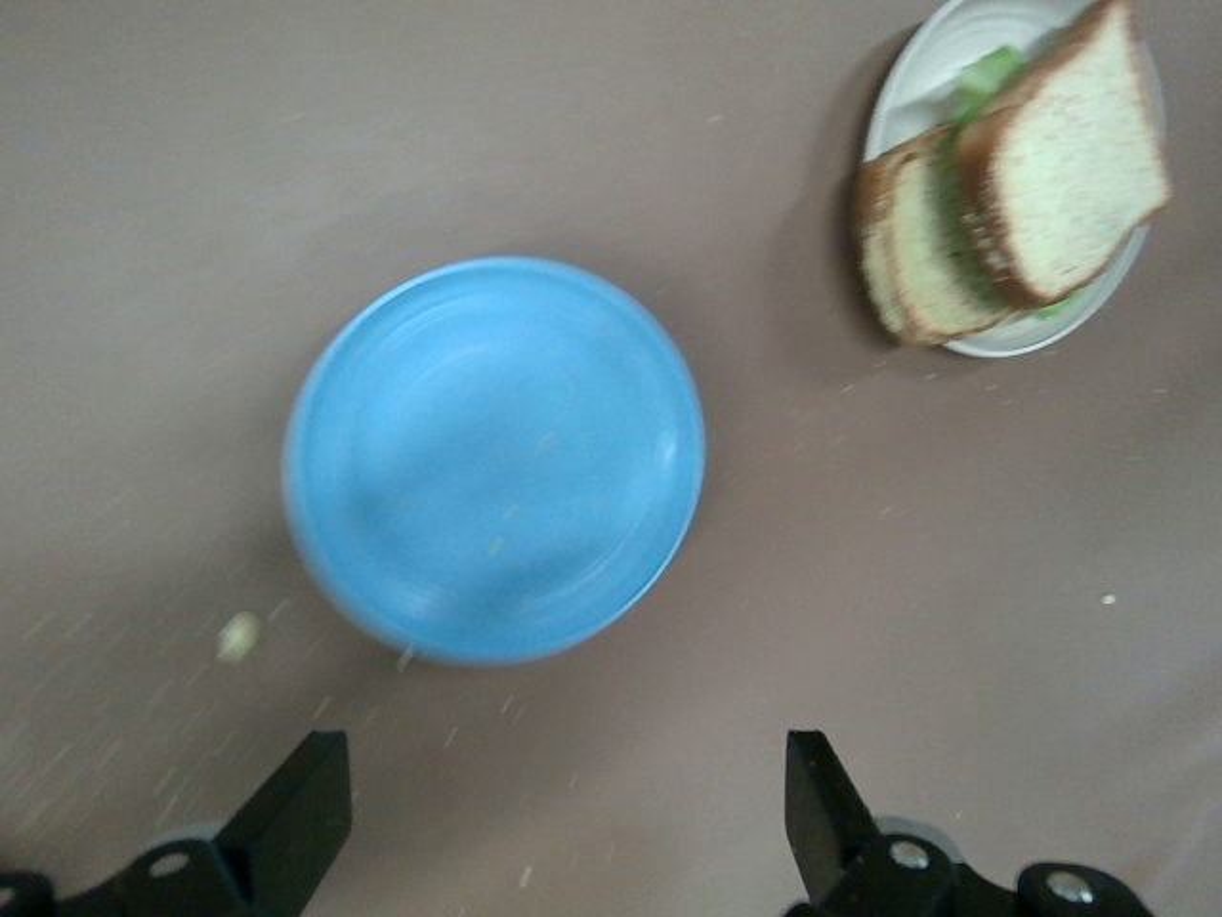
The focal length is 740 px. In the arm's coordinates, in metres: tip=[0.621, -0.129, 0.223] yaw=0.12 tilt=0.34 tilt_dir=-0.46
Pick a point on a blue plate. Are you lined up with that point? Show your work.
Blue plate: pixel (493, 459)
Going straight down, the gripper lands at: (468, 477)
Gap right in the image ≈ 0.012 m
Gap up in the image ≈ 0.008 m
Image right, in the arm's axes = (cos(yaw), sin(yaw)) = (cos(0.12), sin(0.12)) = (0.993, 0.120)
Image up, in the arm's axes = (-sin(yaw), cos(yaw)) = (-0.120, 0.993)
Move = gap right × image right + gap up × image up = 0.012 × (0.993, 0.120) + 0.008 × (-0.120, 0.993) = (0.011, 0.009) m
Target = tip + move = (0.621, -0.129) + (0.011, 0.009) = (0.632, -0.120) m
Length of the move = √(0.011² + 0.009²) = 0.014 m
Lined up (within 0.02 m)? 0.014 < 0.02, so yes
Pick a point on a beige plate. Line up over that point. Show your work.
Beige plate: pixel (1039, 344)
Going straight down, the gripper lands at: (468, 477)
Gap right in the image ≈ 0.337 m
Gap up in the image ≈ 0.051 m
Image right, in the arm's axes = (cos(yaw), sin(yaw)) = (cos(0.12), sin(0.12)) = (0.993, 0.120)
Image up, in the arm's axes = (-sin(yaw), cos(yaw)) = (-0.120, 0.993)
Move = gap right × image right + gap up × image up = 0.337 × (0.993, 0.120) + 0.051 × (-0.120, 0.993) = (0.329, 0.091) m
Target = tip + move = (0.621, -0.129) + (0.329, 0.091) = (0.950, -0.038) m
Length of the move = √(0.329² + 0.091²) = 0.341 m
Lined up before moving (within 0.02 m)? 0.341 ≥ 0.02, so no
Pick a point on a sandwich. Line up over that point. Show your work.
Sandwich: pixel (1011, 182)
Going straight down, the gripper lands at: (468, 477)
Gap right in the image ≈ 0.252 m
Gap up in the image ≈ 0.136 m
Image right, in the arm's axes = (cos(yaw), sin(yaw)) = (cos(0.12), sin(0.12)) = (0.993, 0.120)
Image up, in the arm's axes = (-sin(yaw), cos(yaw)) = (-0.120, 0.993)
Move = gap right × image right + gap up × image up = 0.252 × (0.993, 0.120) + 0.136 × (-0.120, 0.993) = (0.234, 0.165) m
Target = tip + move = (0.621, -0.129) + (0.234, 0.165) = (0.855, 0.036) m
Length of the move = √(0.234² + 0.165²) = 0.286 m
Lined up before moving (within 0.02 m)? 0.286 ≥ 0.02, so no
